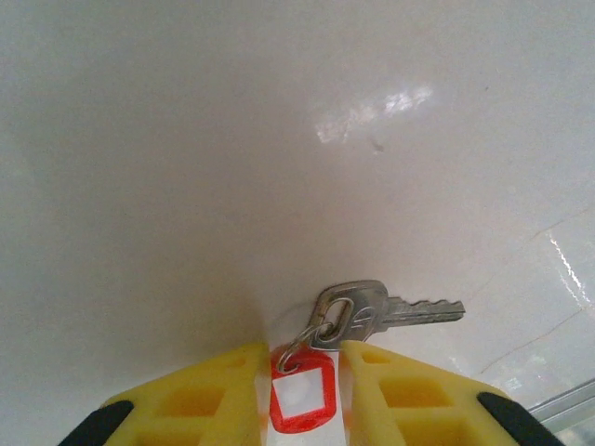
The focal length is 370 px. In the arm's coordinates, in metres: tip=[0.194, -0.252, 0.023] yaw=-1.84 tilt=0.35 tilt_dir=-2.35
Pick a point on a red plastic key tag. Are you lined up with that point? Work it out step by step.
Red plastic key tag: at (302, 398)
Spot straight below the gripper: (297, 341)
Gap right in the image ≈ 0.001 m
Gap up in the image ≈ -0.031 m
Image right, in the arm's axes = (cos(yaw), sin(yaw)) = (cos(-1.84), sin(-1.84)) = (-0.266, -0.964)
Image up, in the arm's axes = (-sin(yaw), cos(yaw)) = (0.964, -0.266)
Move = gap right × image right + gap up × image up = 0.001 × (-0.266, -0.964) + (-0.031) × (0.964, -0.266) = (-0.030, 0.007) m
New position = tip + move = (0.194, -0.252) + (-0.030, 0.007) = (0.164, -0.245) m
Length of the move = √((-0.030)² + 0.007²) = 0.031 m
Lined up (within 0.02 m)? 0.031 ≥ 0.02, so no
